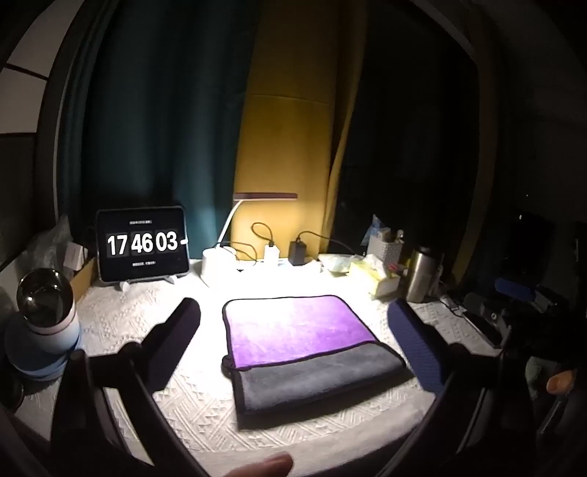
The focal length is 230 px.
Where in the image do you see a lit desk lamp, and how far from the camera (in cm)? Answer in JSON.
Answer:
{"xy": [264, 198], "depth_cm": 44.0}

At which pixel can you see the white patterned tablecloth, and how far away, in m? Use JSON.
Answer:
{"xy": [121, 316], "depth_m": 0.347}

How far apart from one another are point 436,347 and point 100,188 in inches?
27.92

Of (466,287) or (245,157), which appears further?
(466,287)

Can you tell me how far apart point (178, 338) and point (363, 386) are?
0.35 m

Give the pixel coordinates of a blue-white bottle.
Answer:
(44, 330)

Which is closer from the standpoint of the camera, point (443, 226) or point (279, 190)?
point (279, 190)

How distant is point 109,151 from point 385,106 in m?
0.93

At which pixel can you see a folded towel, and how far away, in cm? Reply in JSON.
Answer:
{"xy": [301, 330], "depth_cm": 43.8}

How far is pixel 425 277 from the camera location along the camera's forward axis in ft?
1.79

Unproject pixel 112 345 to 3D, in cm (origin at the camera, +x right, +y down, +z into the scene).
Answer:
(-32.1, 19.5, 27.1)

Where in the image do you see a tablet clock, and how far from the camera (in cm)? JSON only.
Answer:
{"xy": [143, 244], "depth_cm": 48.2}

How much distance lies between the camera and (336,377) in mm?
307

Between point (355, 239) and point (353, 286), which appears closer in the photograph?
point (353, 286)

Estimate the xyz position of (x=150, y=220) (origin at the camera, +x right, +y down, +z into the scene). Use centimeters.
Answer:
(-36.7, -4.3, 50.3)

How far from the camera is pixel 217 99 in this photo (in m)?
0.49

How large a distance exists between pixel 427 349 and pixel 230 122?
2.070ft

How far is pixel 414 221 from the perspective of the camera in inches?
34.19

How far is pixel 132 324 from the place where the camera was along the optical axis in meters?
0.34

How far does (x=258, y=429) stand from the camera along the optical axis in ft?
0.72

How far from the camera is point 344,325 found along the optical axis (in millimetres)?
466

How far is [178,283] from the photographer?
1.690 feet
